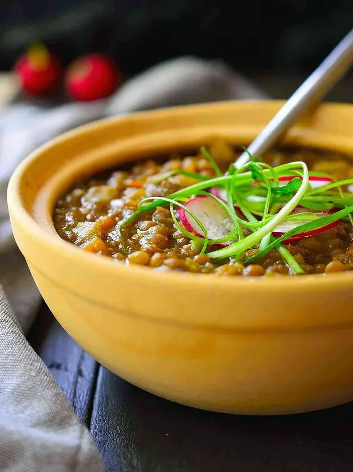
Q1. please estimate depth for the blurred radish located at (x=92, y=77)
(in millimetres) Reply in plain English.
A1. 551 mm or so.

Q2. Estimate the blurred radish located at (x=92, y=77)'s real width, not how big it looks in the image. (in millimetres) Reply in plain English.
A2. About 28 mm.

